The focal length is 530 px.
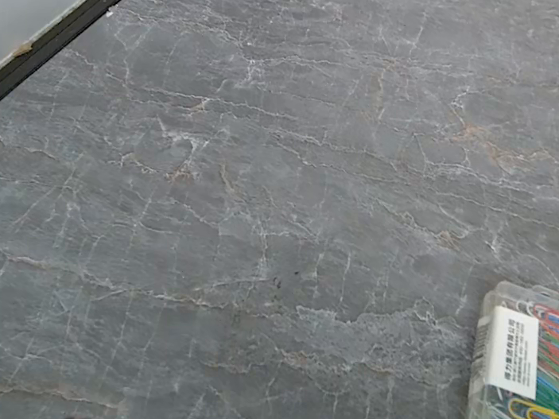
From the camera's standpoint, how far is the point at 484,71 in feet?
1.191

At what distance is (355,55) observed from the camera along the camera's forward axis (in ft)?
1.205

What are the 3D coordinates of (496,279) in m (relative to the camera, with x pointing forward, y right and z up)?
(0.284, 0.119, -0.035)

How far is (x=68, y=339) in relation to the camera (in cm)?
26.7

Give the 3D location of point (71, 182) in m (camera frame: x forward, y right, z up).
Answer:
(0.309, -0.110, 0.016)

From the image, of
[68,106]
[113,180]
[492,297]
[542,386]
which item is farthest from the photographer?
[68,106]

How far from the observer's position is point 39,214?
29.9 cm

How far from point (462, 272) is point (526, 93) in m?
0.149

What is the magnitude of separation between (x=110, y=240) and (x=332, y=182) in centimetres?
12.1

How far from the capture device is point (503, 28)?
1.276 feet

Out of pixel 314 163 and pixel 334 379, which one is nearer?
pixel 334 379

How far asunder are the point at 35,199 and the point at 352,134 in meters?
0.179

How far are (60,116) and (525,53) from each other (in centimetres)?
32.3

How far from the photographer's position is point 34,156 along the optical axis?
31.7 cm

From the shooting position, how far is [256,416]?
25.0cm

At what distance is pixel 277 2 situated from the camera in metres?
0.393

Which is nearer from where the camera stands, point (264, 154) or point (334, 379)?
point (334, 379)

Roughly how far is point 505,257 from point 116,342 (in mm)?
203

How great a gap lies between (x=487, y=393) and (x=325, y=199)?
0.126 metres

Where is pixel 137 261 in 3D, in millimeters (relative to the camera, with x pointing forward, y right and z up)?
(286, -68, -22)

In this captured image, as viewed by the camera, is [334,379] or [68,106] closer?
[334,379]

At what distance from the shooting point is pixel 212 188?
0.309 meters

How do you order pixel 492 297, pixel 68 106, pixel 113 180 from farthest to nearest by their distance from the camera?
pixel 68 106, pixel 113 180, pixel 492 297
